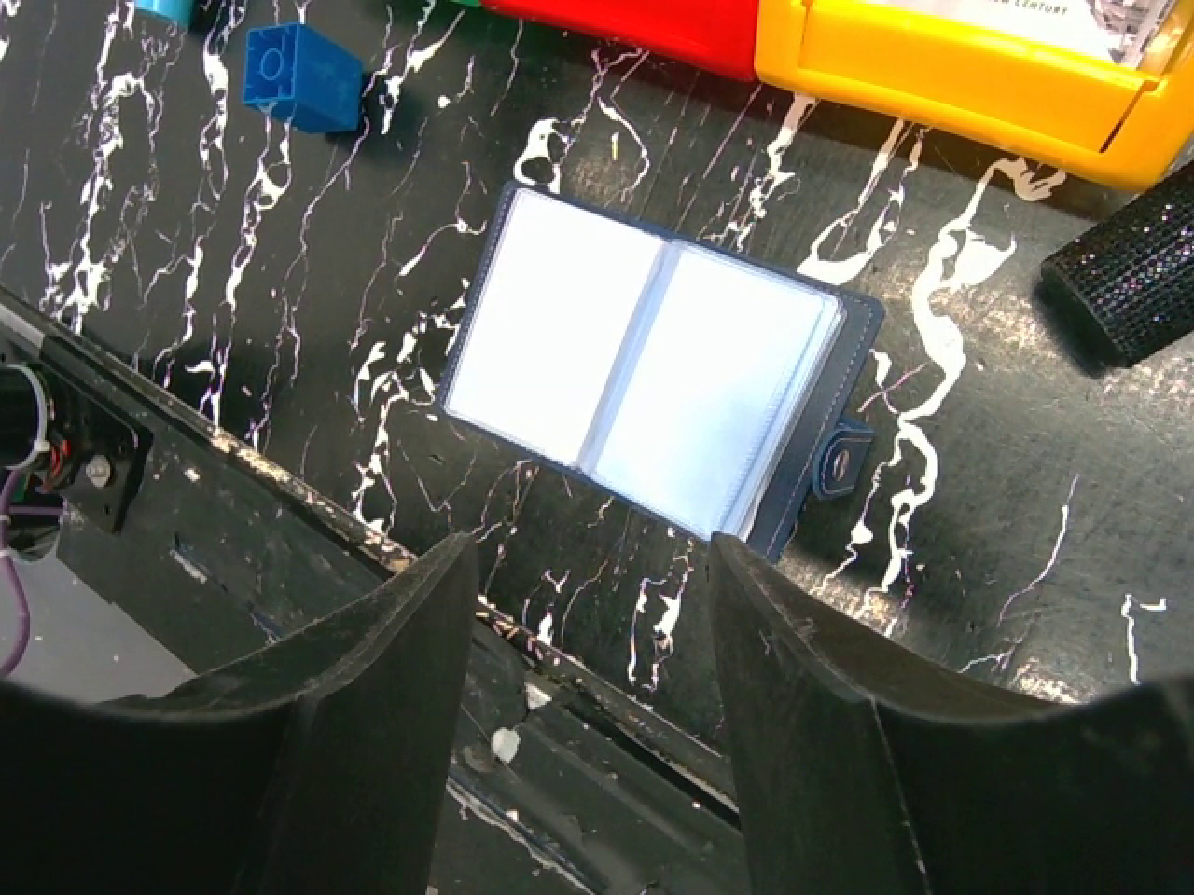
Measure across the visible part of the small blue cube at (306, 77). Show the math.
Physical span ≈ 5.1 cm
Edges: (244, 73), (363, 81)
Span in the image = √((363 - 244)² + (81 - 73)²) = 119 px
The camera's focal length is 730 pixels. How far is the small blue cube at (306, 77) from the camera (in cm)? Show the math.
Distance from the camera = focal length · physical span / span in the image = 730 · 5.1 / 119 = 31.3 cm
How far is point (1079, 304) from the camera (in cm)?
19.8
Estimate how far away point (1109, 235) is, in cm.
19.5
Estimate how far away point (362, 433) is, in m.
0.35
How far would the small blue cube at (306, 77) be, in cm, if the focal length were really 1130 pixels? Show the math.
Distance from the camera = focal length · physical span / span in the image = 1130 · 5.1 / 119 = 48.4 cm
